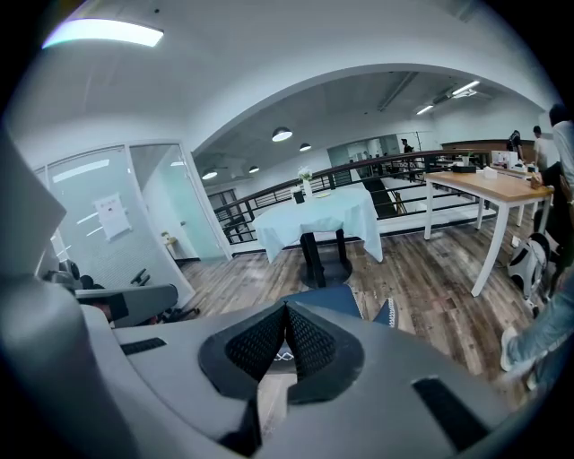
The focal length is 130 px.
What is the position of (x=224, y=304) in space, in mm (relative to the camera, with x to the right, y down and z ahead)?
(-720, 806, 1365)

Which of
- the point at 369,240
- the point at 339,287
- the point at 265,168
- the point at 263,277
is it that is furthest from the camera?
the point at 265,168

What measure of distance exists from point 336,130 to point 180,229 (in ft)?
20.902

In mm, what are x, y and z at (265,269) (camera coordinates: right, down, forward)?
(-295, 483, 1797)

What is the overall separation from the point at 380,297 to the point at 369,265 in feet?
1.329

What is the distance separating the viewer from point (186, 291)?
1.569 metres

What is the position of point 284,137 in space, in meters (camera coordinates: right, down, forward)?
(-0.069, -2.382, 2.913)

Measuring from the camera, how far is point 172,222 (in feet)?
8.325

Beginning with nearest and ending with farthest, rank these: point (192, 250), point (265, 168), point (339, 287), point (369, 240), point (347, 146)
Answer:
point (339, 287), point (369, 240), point (192, 250), point (347, 146), point (265, 168)

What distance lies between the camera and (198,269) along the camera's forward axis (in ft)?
8.154

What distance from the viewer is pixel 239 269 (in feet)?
6.619

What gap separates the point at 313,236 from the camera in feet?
3.340

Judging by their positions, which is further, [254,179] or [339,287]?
[254,179]

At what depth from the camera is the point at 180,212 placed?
2.287 metres

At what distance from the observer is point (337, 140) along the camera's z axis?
15.585ft

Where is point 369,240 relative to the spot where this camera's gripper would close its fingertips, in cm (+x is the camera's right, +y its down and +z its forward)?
(56.0, -0.8, 71.8)

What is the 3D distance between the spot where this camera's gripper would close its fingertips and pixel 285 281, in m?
1.422

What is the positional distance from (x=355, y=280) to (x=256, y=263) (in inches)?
56.49

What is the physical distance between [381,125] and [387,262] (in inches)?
241.08

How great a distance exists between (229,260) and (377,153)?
687.8 cm

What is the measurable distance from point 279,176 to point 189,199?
15.532 feet

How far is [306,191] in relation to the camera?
4.570 feet

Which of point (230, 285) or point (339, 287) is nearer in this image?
point (339, 287)

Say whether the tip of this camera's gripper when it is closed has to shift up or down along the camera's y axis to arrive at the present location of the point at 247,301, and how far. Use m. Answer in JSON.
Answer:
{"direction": "down", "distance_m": 0.666}

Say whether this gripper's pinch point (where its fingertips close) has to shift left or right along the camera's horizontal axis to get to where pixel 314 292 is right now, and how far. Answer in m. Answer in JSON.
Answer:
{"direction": "right", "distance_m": 0.145}

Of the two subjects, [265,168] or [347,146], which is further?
[265,168]

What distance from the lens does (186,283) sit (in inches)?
63.25
